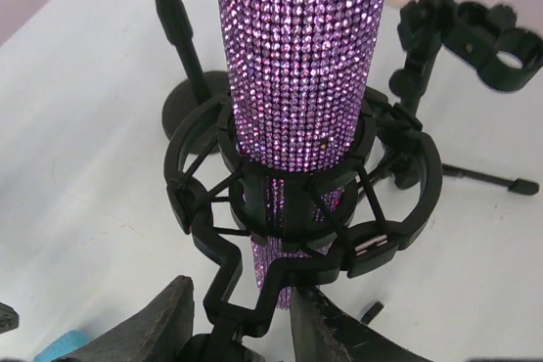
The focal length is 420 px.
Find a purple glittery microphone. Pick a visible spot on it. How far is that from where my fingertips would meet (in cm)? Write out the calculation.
Where the fingertips would meet: at (242, 285), depth ≈ 14.9 cm
Purple glittery microphone: at (299, 43), depth ≈ 10.2 cm
Forward = object depth - fingertip depth = 10.2 - 14.9 = -4.7 cm
Right of the fingertips ≈ 1.4 cm
Down from the fingertips ≈ -6.4 cm
Total distance = sqrt(forward^2 + right^2 + down^2) = sqrt((-4.7)^2 + 1.4^2 + (-6.4)^2) = 8.1 cm
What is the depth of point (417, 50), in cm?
26.0
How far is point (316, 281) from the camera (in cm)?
13.2
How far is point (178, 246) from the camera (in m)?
0.42
